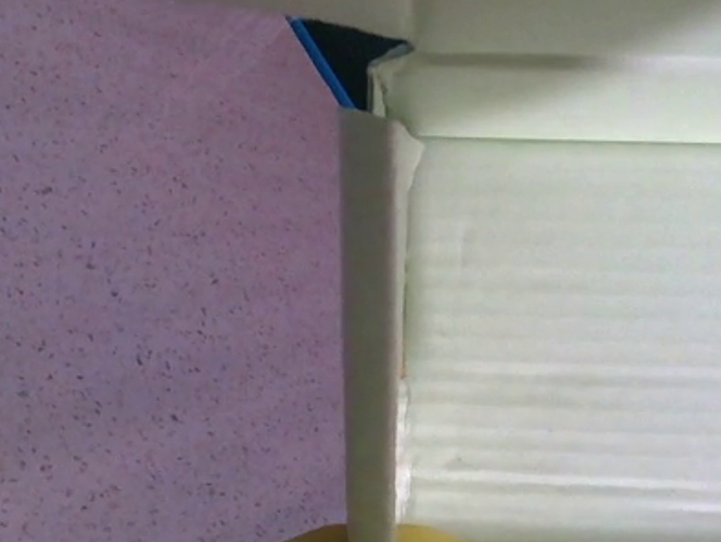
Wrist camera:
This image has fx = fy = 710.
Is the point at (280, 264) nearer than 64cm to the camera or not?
yes
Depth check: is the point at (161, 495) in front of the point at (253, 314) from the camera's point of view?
yes
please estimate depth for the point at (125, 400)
31.5cm
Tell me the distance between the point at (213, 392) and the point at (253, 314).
7.3cm
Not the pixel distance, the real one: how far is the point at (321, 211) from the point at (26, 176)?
25.1cm
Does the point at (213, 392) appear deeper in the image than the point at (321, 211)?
no
